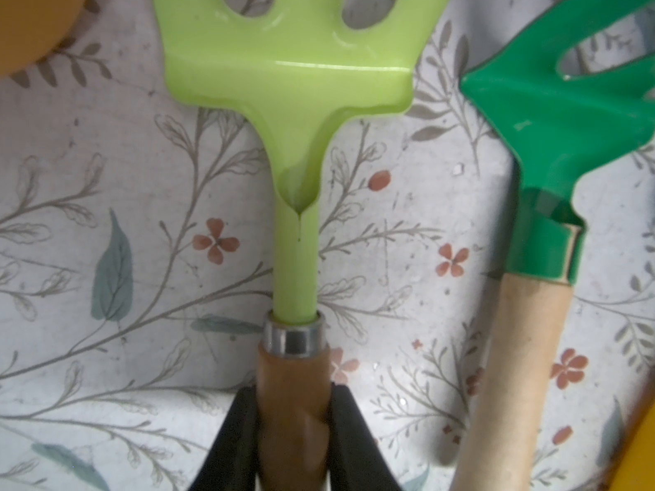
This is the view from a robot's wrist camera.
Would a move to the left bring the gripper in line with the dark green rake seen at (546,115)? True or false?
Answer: False.
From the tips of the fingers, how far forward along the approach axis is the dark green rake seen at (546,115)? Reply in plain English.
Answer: The gripper's remaining advance to be level with the dark green rake seen at (546,115) is 3.2 cm.
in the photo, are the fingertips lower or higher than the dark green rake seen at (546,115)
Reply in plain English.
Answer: In the photo, the fingertips appear lower than the dark green rake seen at (546,115).
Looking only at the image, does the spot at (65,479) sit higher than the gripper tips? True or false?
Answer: False.
